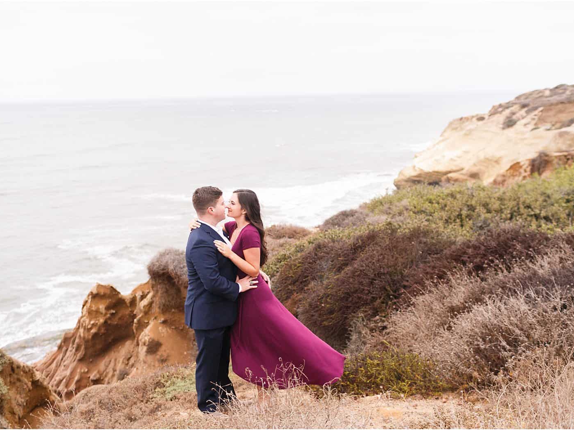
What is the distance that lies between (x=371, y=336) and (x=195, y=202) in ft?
12.1

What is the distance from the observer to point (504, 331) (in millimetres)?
5095

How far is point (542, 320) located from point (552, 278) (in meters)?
0.89

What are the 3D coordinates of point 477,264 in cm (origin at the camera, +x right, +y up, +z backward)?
(311, -81, -755)

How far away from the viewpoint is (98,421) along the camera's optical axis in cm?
594

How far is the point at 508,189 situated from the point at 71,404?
1261 centimetres

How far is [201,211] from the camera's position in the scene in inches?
180

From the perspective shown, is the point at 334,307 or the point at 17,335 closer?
the point at 334,307

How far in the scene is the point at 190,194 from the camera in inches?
1468

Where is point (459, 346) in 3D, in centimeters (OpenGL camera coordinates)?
(197, -150, -528)

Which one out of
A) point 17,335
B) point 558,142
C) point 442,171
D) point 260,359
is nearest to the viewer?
point 260,359

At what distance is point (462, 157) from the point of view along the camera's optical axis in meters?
23.6

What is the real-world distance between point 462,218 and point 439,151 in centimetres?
1440

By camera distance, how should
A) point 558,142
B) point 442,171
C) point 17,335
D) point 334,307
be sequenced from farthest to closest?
point 442,171 → point 558,142 → point 17,335 → point 334,307

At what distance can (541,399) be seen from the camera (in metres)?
3.78

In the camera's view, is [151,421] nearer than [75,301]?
Yes

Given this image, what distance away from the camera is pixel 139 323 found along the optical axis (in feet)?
39.1

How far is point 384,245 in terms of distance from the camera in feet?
27.9

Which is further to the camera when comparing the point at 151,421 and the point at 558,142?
the point at 558,142

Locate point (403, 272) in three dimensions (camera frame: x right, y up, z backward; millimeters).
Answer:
(1963, -977, -7768)

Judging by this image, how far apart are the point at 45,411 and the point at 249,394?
14.2 feet

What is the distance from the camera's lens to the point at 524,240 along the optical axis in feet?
25.8

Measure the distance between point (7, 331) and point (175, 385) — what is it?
43.4 feet
